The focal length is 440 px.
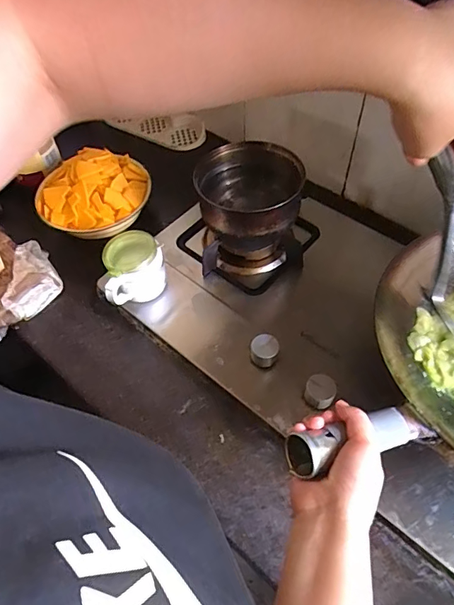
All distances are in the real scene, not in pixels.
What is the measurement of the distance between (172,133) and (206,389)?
642mm

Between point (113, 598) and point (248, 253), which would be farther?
point (248, 253)

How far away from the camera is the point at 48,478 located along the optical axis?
0.609 ft

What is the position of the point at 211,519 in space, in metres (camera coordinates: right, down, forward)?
(-0.009, 0.123, 0.248)

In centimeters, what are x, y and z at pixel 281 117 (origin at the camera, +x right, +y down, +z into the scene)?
(10.9, -37.4, 88.8)

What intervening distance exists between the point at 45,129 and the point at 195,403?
1.488ft

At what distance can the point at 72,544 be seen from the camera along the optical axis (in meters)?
0.182

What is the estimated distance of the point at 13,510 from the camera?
0.169 meters

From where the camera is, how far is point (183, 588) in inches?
8.20

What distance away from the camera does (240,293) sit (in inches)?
29.17

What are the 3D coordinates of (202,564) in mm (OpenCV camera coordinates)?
(-12, 133, 223)

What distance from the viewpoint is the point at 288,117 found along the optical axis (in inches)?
34.67

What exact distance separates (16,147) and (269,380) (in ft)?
1.583

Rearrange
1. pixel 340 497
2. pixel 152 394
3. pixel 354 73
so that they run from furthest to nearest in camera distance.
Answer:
pixel 152 394 → pixel 340 497 → pixel 354 73

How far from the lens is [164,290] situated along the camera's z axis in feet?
2.347

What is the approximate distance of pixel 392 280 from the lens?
561mm

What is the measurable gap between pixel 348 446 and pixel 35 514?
0.240 meters

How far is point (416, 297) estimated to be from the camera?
58.5 centimetres

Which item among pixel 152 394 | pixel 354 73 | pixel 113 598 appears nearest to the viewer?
pixel 113 598

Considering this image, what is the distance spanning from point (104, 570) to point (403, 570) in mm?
445

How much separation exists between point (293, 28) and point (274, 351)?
1.472 feet

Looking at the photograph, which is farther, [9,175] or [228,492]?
[228,492]

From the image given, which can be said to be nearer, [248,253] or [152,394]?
[152,394]
